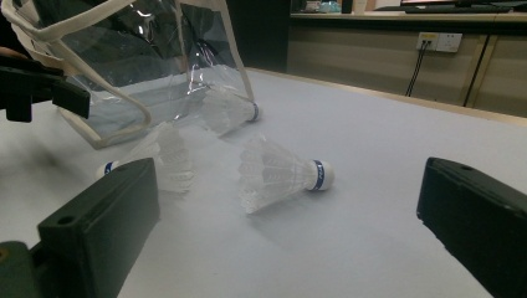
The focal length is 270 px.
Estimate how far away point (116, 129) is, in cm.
36.1
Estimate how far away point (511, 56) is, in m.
1.21
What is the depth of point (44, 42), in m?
0.23
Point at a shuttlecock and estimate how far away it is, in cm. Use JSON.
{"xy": [277, 174], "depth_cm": 19.6}
